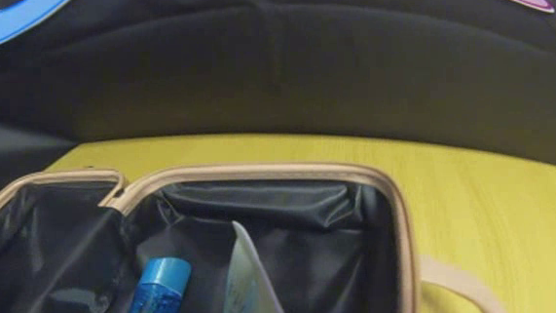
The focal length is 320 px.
> What's the camera depth reading for the surface at (452, 226)? Tell me briefly.
Estimated at 25.4 cm.
> What's the range from the camera to the surface at (422, 218)? Answer in a sentence.
I'd say 26.6 cm.
> Tell me the distance between the camera and the open suitcase near (399, 270). Tell me briefly. If something is missing from the image, reply 'None'.
14.6 cm or so.
